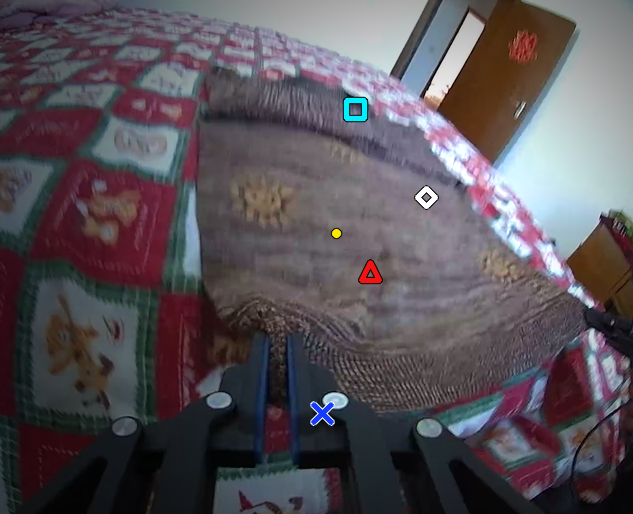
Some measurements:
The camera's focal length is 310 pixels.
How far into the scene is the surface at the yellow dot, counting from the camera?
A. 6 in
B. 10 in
B. 10 in

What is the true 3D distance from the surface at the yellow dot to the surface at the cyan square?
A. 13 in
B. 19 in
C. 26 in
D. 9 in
A. 13 in

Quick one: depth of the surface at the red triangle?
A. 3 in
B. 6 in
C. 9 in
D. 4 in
C. 9 in

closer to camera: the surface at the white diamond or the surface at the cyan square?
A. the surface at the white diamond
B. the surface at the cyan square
A. the surface at the white diamond

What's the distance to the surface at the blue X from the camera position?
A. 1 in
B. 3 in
B. 3 in

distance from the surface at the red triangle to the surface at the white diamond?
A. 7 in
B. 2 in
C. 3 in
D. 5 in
A. 7 in

